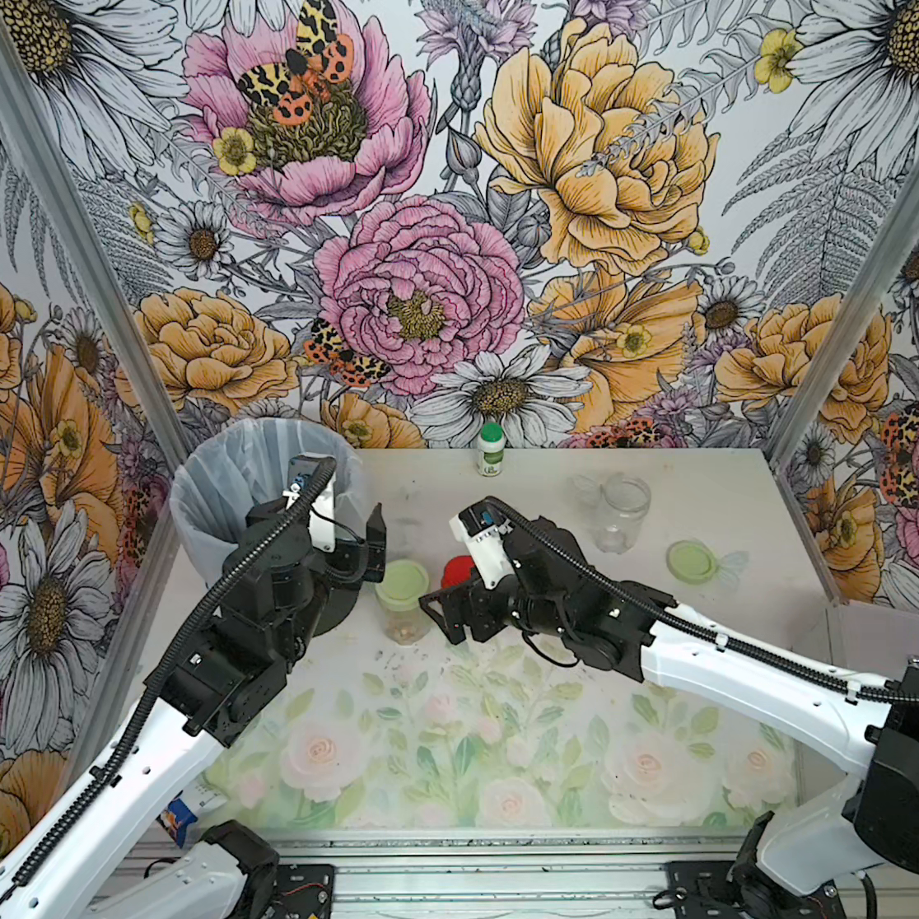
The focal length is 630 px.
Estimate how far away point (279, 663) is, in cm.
50.3
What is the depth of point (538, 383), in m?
1.152
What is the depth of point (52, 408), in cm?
87.7
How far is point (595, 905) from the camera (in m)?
0.759
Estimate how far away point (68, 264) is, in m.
0.916
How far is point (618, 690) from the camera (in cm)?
93.3
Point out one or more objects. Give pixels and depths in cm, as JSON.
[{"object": "blue white small packet", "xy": [175, 817], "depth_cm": 78.6}, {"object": "small green-cap white bottle", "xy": [490, 459], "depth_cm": 116.7}]
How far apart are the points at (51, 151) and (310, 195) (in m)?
0.335
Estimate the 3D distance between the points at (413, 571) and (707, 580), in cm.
50.8
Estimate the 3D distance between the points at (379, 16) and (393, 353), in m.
0.470
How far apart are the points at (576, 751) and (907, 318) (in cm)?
80.3
